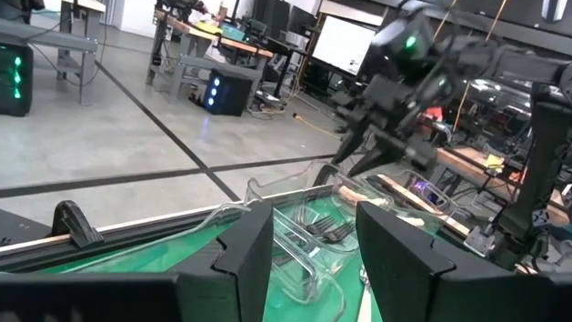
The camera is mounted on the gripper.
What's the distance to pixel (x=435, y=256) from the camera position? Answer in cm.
6 centimeters

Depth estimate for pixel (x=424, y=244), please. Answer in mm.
70 millimeters

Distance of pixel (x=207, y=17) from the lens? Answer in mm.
3436 millimeters

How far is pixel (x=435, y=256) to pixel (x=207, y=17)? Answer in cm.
389 centimeters

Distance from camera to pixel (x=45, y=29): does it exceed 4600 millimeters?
nope

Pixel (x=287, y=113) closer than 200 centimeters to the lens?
nope

